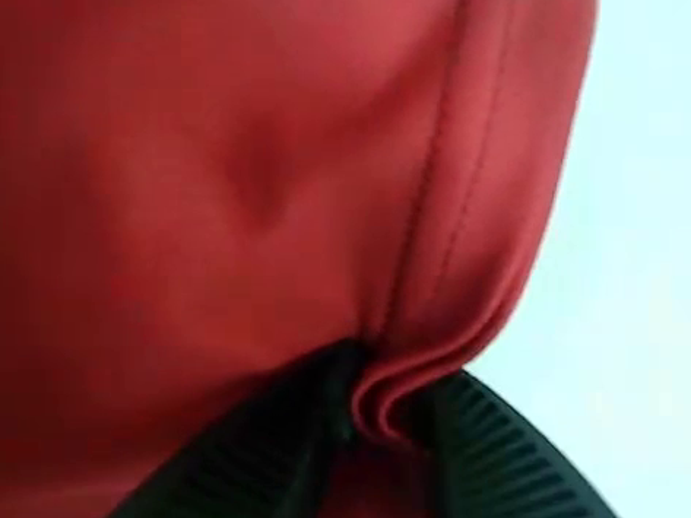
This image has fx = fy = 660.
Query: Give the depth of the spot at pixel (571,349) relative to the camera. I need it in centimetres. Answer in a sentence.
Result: The depth of the spot at pixel (571,349) is 11.9 cm.
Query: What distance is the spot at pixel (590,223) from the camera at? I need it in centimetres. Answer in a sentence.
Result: The spot at pixel (590,223) sits 11.0 cm from the camera.
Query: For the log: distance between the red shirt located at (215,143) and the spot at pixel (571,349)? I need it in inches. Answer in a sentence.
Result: The real-world distance between the red shirt located at (215,143) and the spot at pixel (571,349) is approximately 2.9 in.
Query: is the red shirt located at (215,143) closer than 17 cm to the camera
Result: Yes.
